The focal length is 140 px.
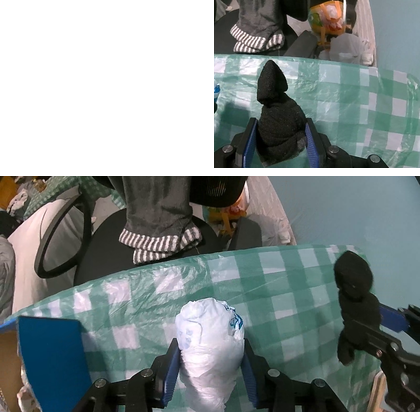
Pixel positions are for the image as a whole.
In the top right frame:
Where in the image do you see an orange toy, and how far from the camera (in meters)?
[329,17], 0.693 meters

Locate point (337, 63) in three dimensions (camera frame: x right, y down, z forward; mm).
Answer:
(36, -35, 241)

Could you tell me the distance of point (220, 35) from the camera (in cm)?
48.9

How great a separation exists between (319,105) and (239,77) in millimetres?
148

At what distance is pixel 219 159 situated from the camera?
56 millimetres

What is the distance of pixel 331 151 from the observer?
0.079 m

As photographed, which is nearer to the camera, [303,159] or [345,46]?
[303,159]

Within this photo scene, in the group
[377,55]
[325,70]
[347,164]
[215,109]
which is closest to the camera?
[347,164]

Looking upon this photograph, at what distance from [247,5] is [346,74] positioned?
469 millimetres

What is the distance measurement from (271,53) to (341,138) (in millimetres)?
380

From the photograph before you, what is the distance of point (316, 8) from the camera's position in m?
0.718

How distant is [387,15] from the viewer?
0.458 metres

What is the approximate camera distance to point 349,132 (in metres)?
0.215

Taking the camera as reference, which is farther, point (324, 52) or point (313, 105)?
point (324, 52)

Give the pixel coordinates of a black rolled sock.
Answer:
[278, 121]

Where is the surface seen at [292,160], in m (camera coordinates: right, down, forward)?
(-0.033, 0.119, 0.200)

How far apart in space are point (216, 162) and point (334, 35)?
0.749 m

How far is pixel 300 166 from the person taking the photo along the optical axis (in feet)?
0.650

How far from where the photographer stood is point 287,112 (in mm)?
103
